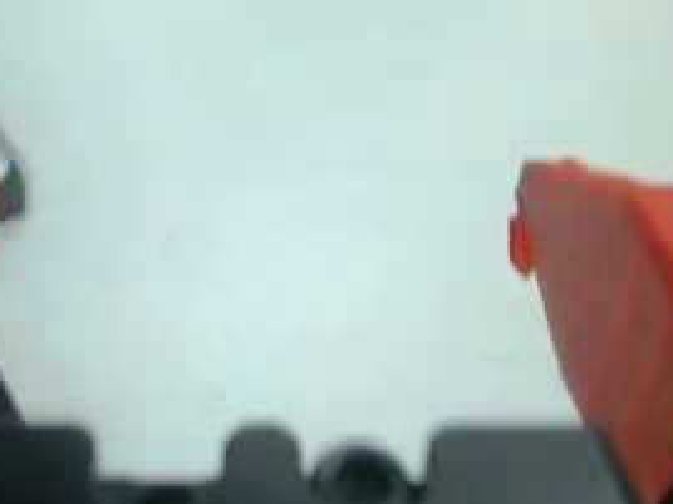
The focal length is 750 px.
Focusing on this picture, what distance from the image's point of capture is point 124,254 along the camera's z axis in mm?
236

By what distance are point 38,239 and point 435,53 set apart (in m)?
0.204

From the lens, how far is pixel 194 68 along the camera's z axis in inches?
11.46

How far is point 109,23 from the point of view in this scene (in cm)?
28.8

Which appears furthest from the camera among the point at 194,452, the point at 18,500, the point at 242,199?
the point at 242,199

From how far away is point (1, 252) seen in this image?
0.725ft

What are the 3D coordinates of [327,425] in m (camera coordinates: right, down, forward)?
(-0.003, 0.053, 0.230)

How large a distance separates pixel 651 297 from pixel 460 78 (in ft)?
0.885

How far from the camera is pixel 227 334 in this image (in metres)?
0.234

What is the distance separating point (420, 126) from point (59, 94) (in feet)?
0.482

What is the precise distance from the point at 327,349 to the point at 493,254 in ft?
0.281

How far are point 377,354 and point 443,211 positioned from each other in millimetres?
73

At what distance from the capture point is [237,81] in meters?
0.296

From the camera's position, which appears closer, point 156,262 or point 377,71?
point 156,262

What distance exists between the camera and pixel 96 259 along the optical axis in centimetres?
23.2

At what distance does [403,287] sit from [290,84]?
0.322 feet

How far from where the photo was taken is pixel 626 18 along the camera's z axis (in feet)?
1.386

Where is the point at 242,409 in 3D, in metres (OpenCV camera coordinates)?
(-0.028, 0.047, 0.222)

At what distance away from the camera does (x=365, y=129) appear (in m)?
0.308

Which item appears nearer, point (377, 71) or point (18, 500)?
point (18, 500)

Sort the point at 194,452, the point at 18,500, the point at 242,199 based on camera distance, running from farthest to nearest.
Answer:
1. the point at 242,199
2. the point at 194,452
3. the point at 18,500

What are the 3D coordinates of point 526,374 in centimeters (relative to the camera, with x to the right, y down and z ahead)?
(6.5, 4.2, 26.8)
